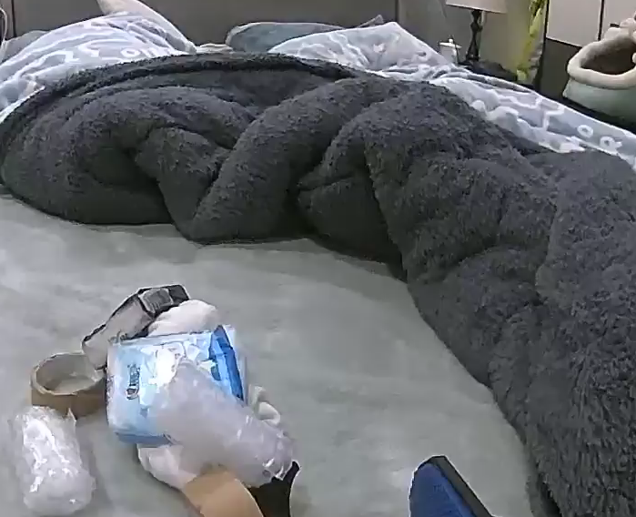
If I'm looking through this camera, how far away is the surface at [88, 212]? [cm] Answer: Approx. 53.8 centimetres.
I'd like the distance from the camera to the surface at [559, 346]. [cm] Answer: Approx. 27.6 centimetres.
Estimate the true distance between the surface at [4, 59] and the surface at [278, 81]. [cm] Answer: Approx. 107.7 centimetres.
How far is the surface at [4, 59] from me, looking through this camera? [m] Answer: Approx. 1.299 metres.
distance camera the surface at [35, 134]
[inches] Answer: Approx. 21.8 inches.
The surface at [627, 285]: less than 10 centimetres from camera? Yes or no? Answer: No.
